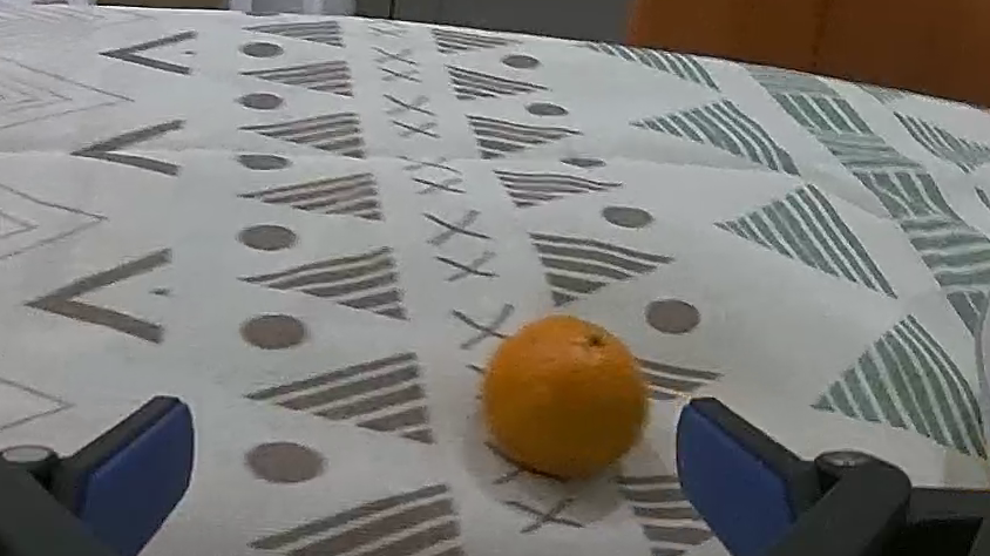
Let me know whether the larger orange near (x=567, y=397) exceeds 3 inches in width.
No.
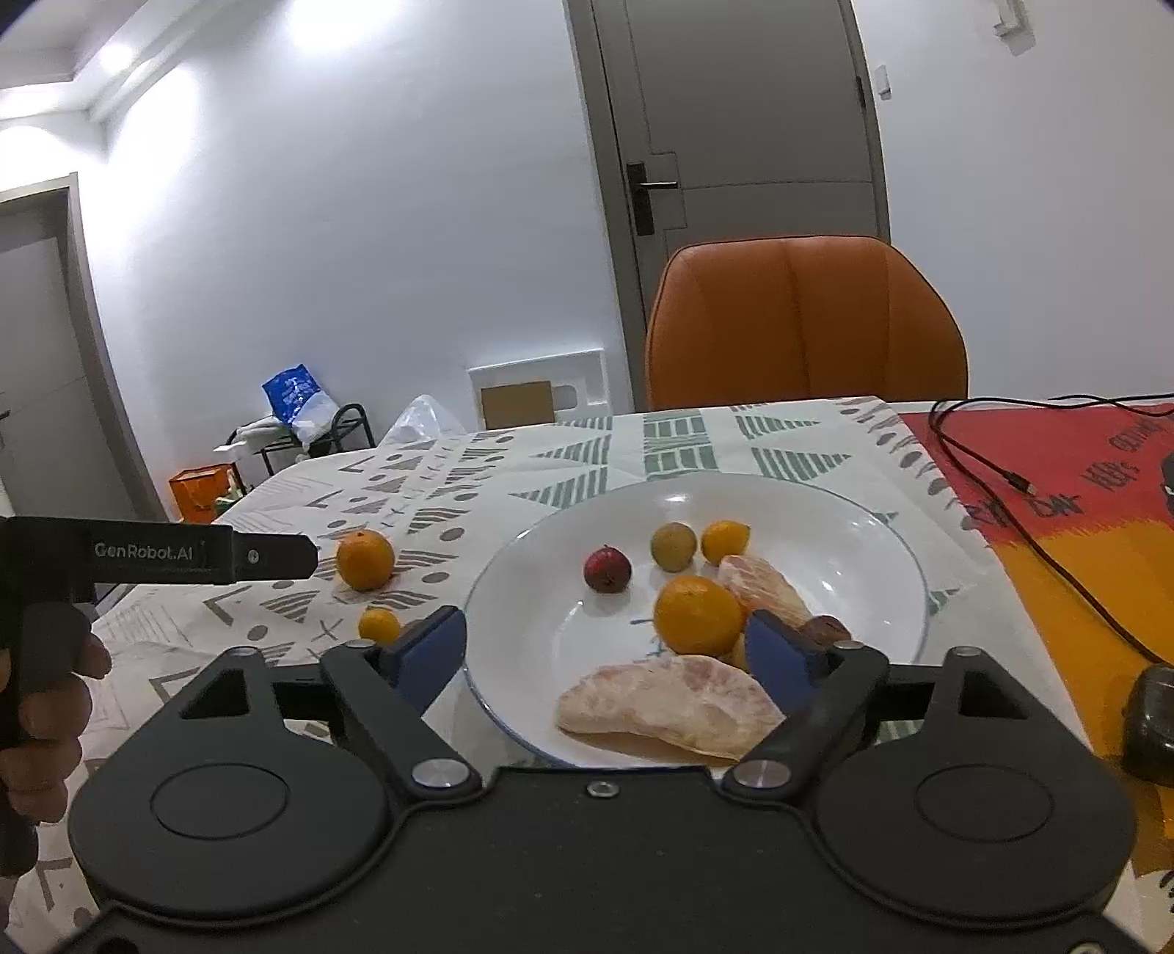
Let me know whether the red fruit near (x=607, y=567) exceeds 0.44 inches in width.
Yes.
